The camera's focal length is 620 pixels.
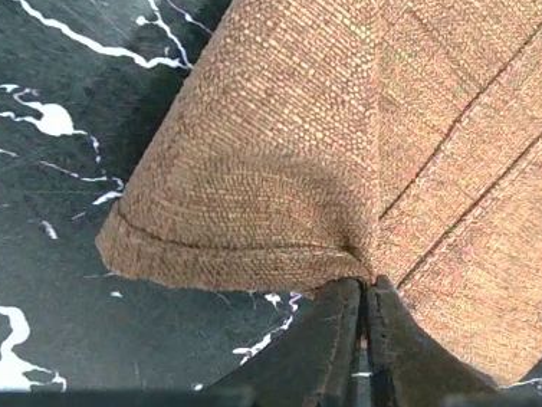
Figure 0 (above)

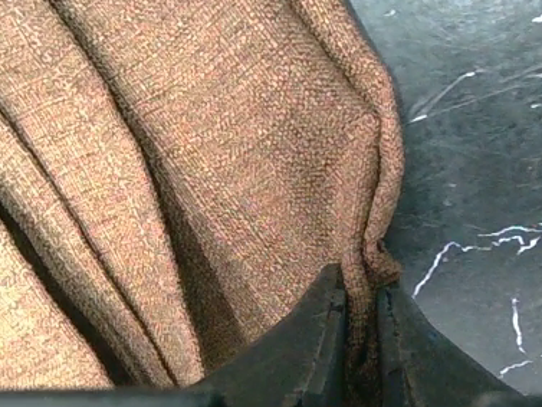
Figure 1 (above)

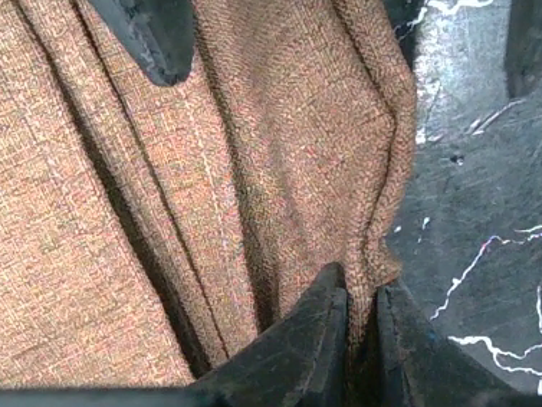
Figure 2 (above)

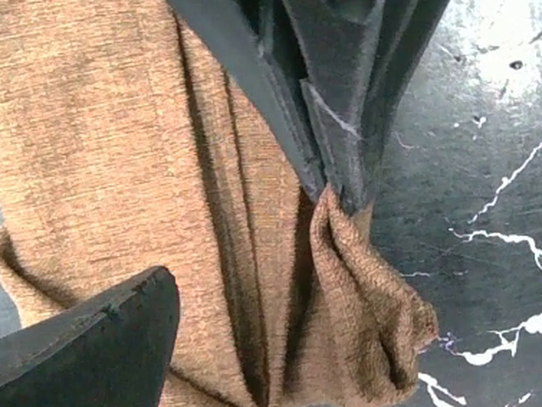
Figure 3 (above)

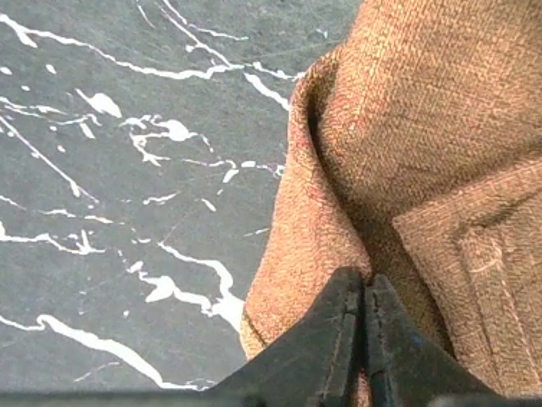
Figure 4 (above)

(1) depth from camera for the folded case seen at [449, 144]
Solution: About 14.3cm.
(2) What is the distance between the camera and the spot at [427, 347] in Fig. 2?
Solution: About 9.2cm.
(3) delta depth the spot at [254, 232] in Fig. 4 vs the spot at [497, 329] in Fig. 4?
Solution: About 4.1cm.
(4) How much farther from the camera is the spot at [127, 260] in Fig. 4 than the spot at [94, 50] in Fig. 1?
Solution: 6.6cm.
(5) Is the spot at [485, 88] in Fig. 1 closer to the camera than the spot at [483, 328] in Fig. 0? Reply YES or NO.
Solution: YES.
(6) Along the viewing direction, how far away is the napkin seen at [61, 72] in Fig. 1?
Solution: About 14.5cm.
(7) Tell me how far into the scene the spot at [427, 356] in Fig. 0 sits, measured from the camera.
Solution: About 8.9cm.
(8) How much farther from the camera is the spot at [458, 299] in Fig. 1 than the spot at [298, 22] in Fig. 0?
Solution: 3.6cm.
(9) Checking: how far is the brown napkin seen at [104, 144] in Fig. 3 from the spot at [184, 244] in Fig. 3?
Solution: About 3.9cm.
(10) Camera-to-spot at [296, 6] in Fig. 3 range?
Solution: About 10.1cm.
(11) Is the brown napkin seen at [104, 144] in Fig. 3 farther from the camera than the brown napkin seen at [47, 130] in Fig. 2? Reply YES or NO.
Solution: YES.
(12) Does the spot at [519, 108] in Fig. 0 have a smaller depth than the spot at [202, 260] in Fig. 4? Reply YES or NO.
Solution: YES.
